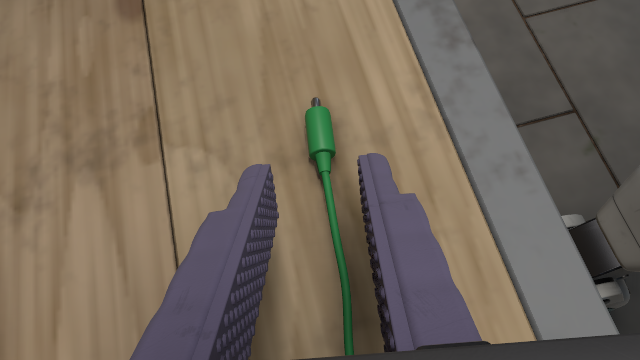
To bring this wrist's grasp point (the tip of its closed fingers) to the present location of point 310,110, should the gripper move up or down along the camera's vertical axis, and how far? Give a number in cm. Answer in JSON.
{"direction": "up", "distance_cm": 3.9}

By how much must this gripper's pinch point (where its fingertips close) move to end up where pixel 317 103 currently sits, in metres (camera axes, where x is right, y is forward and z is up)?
(0.000, 0.061, 0.043)

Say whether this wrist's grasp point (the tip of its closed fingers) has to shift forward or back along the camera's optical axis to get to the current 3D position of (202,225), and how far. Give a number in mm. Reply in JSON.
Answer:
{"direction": "back", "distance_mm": 55}

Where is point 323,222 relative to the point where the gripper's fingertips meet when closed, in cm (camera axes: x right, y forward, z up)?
(0.3, 4.2, -1.9)

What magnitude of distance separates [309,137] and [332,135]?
1.2cm

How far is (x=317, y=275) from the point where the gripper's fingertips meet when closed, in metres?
0.053

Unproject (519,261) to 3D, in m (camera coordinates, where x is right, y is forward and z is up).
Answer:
(0.093, 0.235, -0.038)

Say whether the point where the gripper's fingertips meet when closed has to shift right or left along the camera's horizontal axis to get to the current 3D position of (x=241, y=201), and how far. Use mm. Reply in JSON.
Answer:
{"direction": "left", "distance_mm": 25}

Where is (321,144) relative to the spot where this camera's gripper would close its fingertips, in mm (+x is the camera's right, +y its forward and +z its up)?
(2, 45, 20)

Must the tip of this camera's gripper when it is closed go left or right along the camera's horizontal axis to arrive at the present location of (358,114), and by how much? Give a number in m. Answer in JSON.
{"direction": "right", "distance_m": 0.022}

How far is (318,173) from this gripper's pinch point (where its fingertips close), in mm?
54

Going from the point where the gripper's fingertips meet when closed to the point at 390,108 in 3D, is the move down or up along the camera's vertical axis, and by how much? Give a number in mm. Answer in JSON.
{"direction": "up", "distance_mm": 42}

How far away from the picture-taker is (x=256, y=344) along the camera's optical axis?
8.99 inches

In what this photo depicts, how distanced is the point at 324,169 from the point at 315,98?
0.043 m

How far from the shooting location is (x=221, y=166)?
26.9 centimetres

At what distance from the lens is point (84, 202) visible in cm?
26.6

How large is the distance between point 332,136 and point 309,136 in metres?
0.012

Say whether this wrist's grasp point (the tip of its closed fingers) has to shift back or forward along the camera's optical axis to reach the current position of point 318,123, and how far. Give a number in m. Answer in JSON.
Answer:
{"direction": "forward", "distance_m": 0.050}

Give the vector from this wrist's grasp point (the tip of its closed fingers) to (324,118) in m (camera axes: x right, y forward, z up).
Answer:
(0.003, 0.052, 0.034)

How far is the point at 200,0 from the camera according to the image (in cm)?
32.1
